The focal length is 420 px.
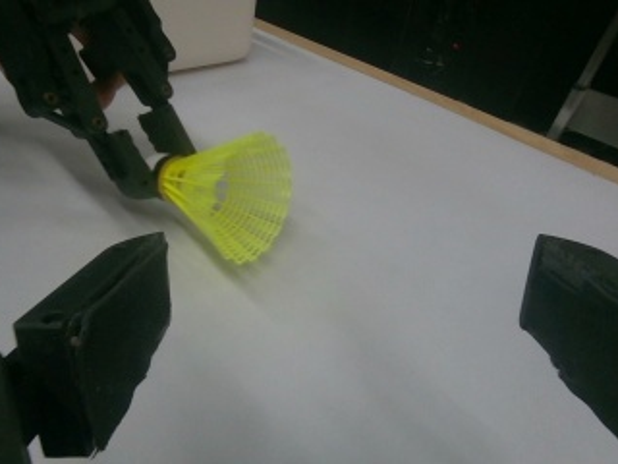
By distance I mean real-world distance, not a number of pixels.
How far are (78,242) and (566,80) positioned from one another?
1757 mm

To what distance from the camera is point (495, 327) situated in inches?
8.85

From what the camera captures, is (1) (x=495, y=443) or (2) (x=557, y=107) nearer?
(1) (x=495, y=443)

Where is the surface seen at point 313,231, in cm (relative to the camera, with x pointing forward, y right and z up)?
(26.6, 0.3, 0.1)

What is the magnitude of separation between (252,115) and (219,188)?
0.170 metres

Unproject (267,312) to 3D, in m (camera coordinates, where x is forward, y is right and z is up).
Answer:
(0.211, -0.021, -0.040)

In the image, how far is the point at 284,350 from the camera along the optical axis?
0.195 meters

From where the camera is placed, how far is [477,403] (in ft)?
0.618

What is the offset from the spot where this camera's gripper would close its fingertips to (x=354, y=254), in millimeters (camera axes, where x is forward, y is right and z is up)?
(142, 20, -7)

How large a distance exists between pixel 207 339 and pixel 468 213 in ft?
0.682

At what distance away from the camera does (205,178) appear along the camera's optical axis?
0.218 m

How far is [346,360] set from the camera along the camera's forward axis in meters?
0.196

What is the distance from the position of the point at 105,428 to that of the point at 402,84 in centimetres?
51.7

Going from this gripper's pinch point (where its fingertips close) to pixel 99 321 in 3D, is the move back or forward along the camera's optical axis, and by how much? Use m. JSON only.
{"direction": "back", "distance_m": 0.049}

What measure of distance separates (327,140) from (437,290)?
0.178 metres

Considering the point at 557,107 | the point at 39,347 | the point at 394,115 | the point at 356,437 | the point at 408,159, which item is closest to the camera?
the point at 39,347

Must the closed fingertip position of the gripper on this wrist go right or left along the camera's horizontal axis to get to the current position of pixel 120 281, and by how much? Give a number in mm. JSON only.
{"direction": "left", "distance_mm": 39}

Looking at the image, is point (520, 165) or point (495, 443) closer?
point (495, 443)

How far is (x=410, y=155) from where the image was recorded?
0.363 meters

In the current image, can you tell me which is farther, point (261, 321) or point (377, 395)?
point (261, 321)

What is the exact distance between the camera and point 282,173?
0.759 feet

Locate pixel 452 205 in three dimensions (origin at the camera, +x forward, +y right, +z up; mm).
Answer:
(312, 106, 19)

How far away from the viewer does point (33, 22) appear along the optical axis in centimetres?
19.0

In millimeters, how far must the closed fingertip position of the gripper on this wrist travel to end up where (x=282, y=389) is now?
93

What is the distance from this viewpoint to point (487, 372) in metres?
0.202

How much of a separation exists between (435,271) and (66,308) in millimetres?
221

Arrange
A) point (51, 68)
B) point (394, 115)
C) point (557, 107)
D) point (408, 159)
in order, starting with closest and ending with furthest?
point (51, 68)
point (408, 159)
point (394, 115)
point (557, 107)
